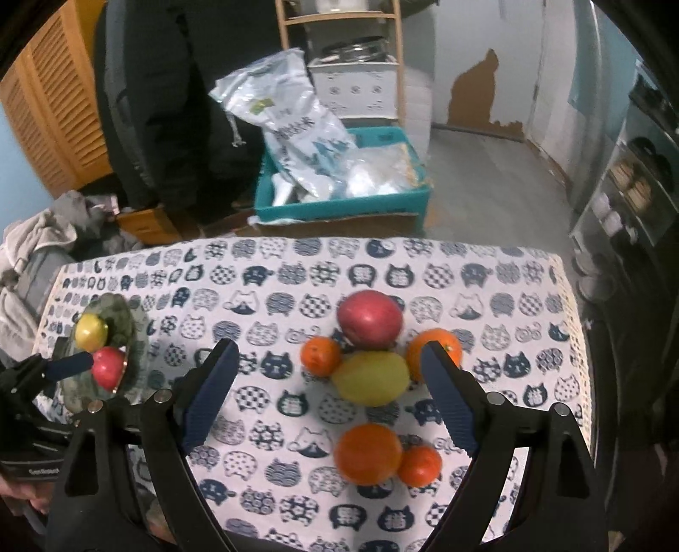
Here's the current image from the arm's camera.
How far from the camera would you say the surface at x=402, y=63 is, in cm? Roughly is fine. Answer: About 47 centimeters from the camera.
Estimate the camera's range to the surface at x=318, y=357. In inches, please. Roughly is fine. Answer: It's 11 inches away.
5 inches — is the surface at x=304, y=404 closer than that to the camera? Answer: No
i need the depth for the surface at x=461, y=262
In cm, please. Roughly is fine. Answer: 33 centimeters or so.
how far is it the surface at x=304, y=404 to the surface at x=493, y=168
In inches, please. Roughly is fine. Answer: It's about 53 inches.
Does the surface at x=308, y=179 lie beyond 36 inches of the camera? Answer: No
